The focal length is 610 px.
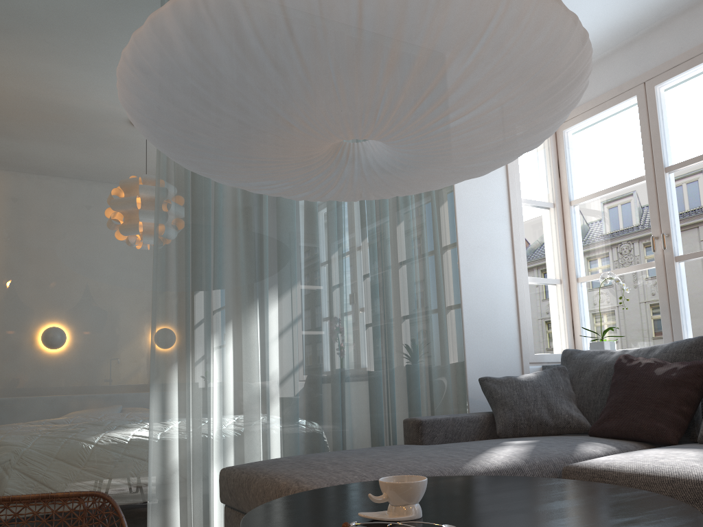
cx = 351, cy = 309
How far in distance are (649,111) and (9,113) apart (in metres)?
3.41

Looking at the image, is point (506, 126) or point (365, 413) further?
point (365, 413)

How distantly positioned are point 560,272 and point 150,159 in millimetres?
2715

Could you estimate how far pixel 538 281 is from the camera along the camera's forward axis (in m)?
3.99

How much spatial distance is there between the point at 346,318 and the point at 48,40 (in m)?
1.88

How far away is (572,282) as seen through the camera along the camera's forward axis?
409 centimetres

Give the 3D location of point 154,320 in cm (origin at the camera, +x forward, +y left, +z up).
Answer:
(273, 88, -5)

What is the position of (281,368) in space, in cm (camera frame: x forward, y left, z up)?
(300, 34, -30)

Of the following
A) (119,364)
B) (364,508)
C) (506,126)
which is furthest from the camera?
(119,364)

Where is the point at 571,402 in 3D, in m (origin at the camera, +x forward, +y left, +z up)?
(3.09, -1.12, -0.48)

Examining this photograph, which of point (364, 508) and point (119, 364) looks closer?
point (364, 508)

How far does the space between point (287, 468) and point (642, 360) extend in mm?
1747

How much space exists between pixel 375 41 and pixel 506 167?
2.76m

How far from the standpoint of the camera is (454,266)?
364 cm

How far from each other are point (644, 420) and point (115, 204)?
98.6 inches

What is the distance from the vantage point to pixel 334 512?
119 cm

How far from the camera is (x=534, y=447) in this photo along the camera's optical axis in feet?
8.22

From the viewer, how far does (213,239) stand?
115 inches

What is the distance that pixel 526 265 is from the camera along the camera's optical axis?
12.9 feet

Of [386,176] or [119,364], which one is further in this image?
[119,364]

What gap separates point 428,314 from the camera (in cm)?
350

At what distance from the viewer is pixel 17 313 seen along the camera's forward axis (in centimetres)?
247

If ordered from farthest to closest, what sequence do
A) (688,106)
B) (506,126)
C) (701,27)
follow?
(688,106) > (701,27) > (506,126)
